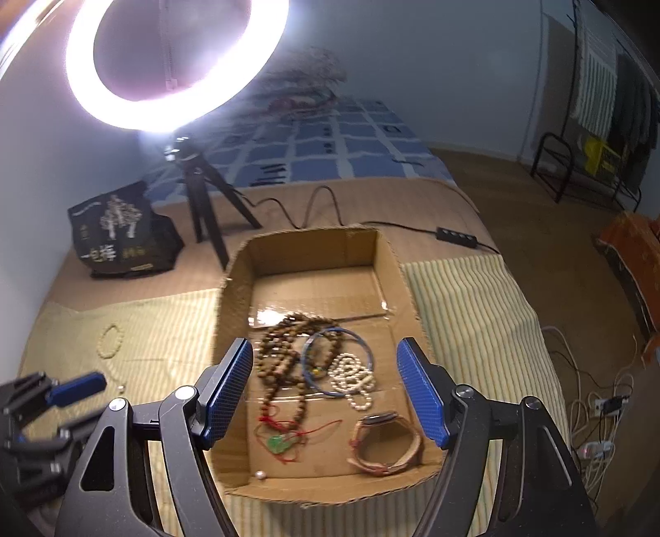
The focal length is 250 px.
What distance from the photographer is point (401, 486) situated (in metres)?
0.118

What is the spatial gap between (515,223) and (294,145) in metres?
1.003

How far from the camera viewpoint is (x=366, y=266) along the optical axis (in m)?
0.321

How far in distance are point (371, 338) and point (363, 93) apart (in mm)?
1457

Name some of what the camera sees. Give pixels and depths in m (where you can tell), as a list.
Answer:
- white pearl strand [355, 380]
- cream bead bracelet [110, 341]
- wristwatch [388, 442]: 0.185 m
- switch [456, 236]: 0.348 m
- tiny pearl [121, 388]: 0.221 m
- blue bangle [367, 343]

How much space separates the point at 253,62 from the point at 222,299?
0.796ft

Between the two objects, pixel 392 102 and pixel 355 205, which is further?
pixel 392 102

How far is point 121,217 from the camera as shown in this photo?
29.7cm

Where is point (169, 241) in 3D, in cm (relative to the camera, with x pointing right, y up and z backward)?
(-24.7, 5.3, -34.9)

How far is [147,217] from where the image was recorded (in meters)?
0.298

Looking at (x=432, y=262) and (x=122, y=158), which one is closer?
(x=432, y=262)

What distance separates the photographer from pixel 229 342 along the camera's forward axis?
223 millimetres

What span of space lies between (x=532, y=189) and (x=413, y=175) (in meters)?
1.278

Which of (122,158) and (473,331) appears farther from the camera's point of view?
(122,158)

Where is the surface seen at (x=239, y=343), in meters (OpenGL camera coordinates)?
(-0.037, -0.030, -0.105)

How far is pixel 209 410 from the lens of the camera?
67 mm

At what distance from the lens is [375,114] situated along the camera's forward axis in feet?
3.053

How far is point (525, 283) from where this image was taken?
0.700 metres
